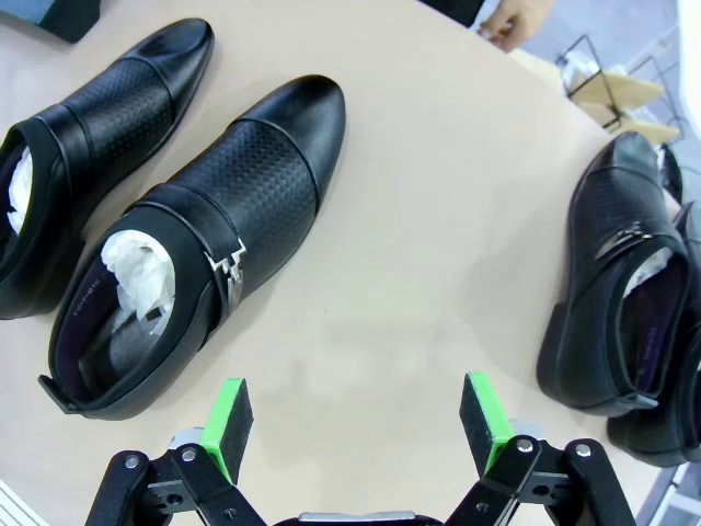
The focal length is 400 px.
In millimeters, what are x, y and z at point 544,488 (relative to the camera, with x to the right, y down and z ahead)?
(52, 58, 86)

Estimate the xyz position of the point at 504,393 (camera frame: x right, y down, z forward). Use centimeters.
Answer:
(12.0, 9.6, 28.3)

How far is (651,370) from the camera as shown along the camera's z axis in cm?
22.0

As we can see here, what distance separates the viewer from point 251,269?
221 mm

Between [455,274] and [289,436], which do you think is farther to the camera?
[455,274]

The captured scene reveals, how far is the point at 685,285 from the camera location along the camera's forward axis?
0.222 metres

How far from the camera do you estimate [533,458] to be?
0.281 feet

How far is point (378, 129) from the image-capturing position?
0.978 ft

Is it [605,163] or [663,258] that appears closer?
[663,258]

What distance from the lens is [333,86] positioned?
0.271 meters

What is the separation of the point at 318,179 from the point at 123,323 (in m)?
0.150

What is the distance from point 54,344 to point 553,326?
34.2cm

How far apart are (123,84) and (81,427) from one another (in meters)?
0.257

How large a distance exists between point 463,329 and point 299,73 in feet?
0.786

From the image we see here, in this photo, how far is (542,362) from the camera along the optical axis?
282mm

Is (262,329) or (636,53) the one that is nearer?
(262,329)

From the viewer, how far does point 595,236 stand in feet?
0.867

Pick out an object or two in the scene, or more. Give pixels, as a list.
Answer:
- black wire rack (613, 89)
